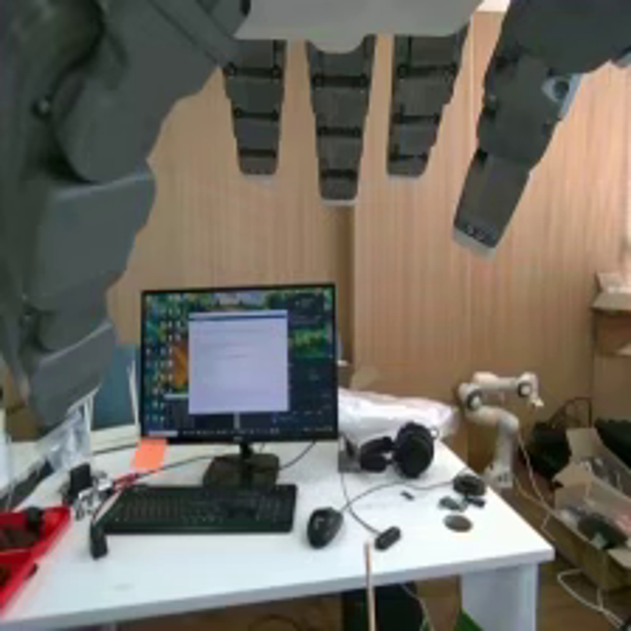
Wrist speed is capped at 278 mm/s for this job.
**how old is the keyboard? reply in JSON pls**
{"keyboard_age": null, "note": "can't tell from the photo"}

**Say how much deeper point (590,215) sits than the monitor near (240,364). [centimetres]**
196 cm.

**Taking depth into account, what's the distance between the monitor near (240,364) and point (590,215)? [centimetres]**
314 cm.

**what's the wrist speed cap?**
278 mm/s

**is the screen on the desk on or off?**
on

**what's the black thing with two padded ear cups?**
a pair of headphones

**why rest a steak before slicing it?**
Resting lets the meat hold on to more of its juices when it's cut.

